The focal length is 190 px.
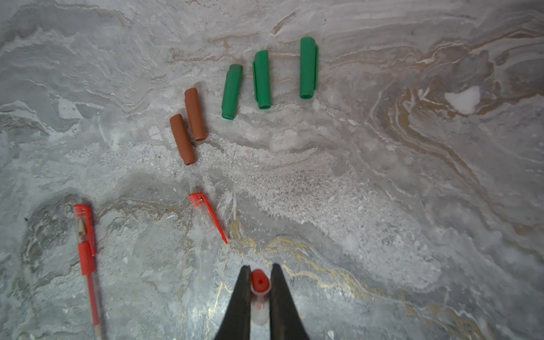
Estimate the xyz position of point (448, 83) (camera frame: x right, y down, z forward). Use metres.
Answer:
(0.138, -0.057, 0.137)

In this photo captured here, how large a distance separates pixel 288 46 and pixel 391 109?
95mm

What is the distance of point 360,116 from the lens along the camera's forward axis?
0.149 meters

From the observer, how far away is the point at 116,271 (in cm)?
19.2

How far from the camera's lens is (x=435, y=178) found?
0.139 m

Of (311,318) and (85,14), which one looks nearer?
(311,318)

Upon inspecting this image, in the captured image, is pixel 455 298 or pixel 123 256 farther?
pixel 123 256

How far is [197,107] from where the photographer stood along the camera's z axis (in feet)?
0.546

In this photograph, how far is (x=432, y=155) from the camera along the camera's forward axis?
0.456 feet

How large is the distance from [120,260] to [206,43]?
215 mm

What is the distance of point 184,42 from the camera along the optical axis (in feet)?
0.586

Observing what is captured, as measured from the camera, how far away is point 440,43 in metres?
0.139

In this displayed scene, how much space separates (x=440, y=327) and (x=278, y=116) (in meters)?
0.190

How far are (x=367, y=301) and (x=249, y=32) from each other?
22.9 cm

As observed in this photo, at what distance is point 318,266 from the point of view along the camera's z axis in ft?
0.505

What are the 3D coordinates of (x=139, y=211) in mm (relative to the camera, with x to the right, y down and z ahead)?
(-117, 41, 187)

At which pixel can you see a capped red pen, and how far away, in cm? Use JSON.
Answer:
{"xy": [85, 235], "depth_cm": 19.1}

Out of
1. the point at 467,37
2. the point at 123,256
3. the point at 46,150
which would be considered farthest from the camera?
the point at 46,150
